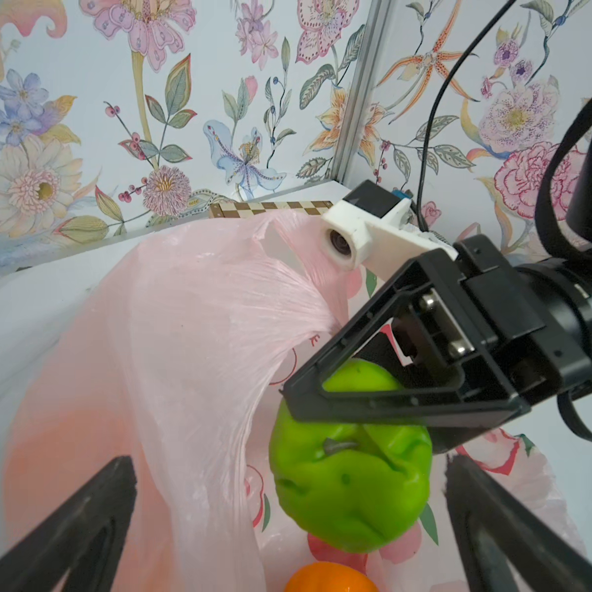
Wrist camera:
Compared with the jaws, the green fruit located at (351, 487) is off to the right.
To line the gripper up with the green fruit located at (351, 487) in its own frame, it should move 2.1 cm to the right and 2.4 cm down.
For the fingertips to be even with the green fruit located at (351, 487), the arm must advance 1.3 cm.
